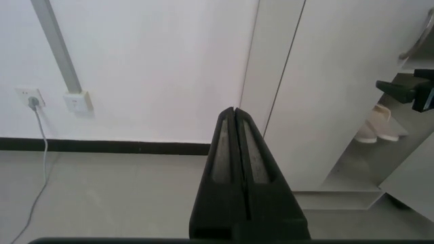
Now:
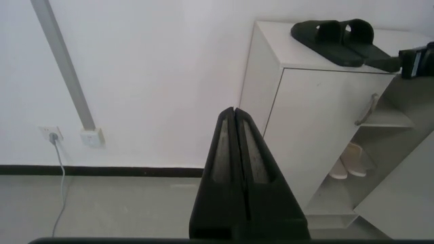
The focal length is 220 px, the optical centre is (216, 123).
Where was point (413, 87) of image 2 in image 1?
out of view
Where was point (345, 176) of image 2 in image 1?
[374, 140]
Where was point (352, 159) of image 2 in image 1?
[380, 123]
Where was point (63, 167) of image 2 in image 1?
[46, 140]
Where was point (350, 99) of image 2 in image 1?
[399, 15]
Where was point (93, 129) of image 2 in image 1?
[79, 91]
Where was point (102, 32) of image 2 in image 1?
out of view
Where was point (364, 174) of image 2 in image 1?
[396, 138]
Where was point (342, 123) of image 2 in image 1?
[383, 55]
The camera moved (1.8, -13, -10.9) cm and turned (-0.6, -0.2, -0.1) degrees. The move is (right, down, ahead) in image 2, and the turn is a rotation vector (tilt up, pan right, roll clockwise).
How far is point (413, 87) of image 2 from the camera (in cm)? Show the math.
In image 1: out of view, so can't triangulate
Depth by eye ≈ 62.4 cm
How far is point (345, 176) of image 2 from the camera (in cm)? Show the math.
In image 1: (374, 140)
Lens distortion: small
Without the rotation = (374, 140) rotated by (0.6, 0.2, 0.1) degrees = (375, 138)
Shift in y = 138 - 176 = -38 px
Pixels from centre = 138 - 123 = 15 px
Depth = (focal length × move down - pixels from centre × move ahead) / shift = (220 × (-13) - 15 × (-10.9)) / (-38) = (-2860 - (-163.5)) / (-38) = -2696.5 / (-38) = 71.0 cm
